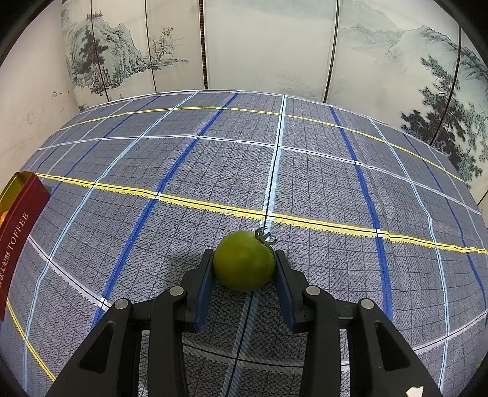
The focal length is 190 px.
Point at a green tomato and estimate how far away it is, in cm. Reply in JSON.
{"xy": [244, 260], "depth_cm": 9.6}
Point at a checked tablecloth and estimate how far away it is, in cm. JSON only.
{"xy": [213, 159], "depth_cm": 20.0}
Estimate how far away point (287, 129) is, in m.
0.249
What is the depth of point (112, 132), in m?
0.273
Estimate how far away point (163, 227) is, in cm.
14.3
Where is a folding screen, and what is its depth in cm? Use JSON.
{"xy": [259, 46], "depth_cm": 49.9}
